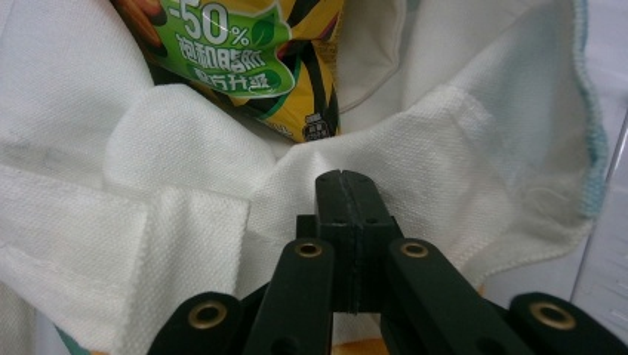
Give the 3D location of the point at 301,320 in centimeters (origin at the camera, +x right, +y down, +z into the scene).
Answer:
(-0.2, 2.4, 5.4)

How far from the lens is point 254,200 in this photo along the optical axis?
11.5 cm

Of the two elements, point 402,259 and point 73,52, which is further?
point 73,52

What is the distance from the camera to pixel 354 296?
0.079m

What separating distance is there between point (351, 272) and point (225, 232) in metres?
0.046

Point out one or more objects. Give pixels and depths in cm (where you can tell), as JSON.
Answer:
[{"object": "tote fabric", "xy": [184, 222], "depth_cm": 10.0}, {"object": "chip bag", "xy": [245, 67]}]

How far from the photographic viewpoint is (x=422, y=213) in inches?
3.84

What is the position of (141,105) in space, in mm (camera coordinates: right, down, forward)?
(-63, -26, 117)

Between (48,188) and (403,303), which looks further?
(48,188)

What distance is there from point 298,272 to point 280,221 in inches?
1.98

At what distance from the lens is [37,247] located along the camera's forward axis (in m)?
0.095

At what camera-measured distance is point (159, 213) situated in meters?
0.096

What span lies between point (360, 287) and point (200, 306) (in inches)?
1.50

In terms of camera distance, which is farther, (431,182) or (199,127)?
(199,127)

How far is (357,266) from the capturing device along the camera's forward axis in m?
0.078

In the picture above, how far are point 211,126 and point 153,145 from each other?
0.022 meters

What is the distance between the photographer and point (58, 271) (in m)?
0.094

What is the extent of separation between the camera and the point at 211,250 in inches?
3.95
